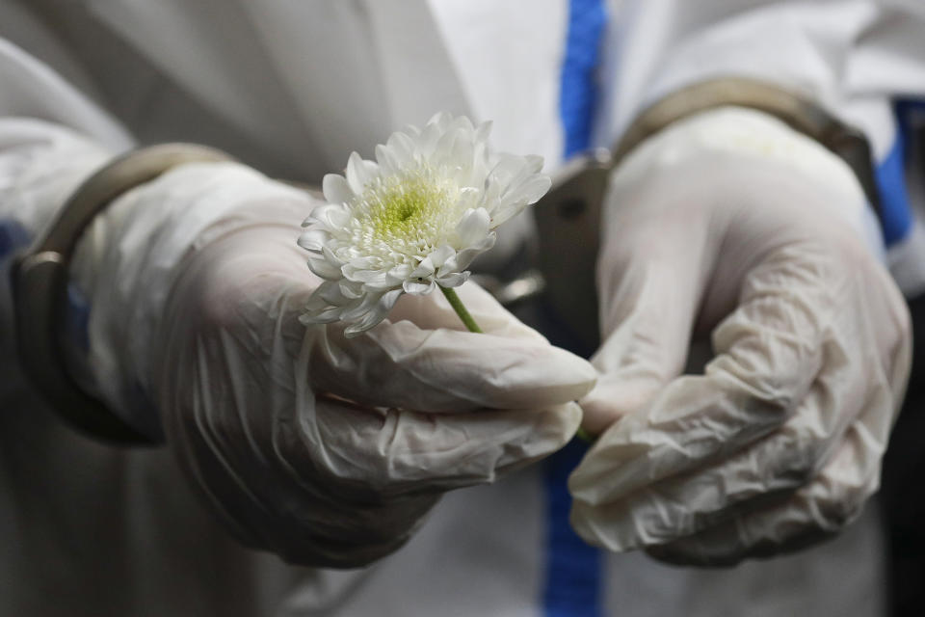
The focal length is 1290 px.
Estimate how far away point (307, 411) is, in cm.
35.3
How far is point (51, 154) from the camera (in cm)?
46.9
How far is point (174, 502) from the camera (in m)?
0.507
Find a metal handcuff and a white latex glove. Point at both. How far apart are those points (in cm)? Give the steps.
Metal handcuff: pixel (540, 275), depth: about 50.2 cm
White latex glove: pixel (311, 388), depth: about 35.4 cm
Offset in the image plane: about 7.9 cm
Depth offset = 50.2 - 35.4 = 14.8 cm
Total distance = sqrt(offset in the image plane^2 + depth offset^2) = sqrt(7.9^2 + 14.8^2) = 16.8 cm
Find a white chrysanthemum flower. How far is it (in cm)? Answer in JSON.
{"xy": [410, 218], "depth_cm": 32.0}
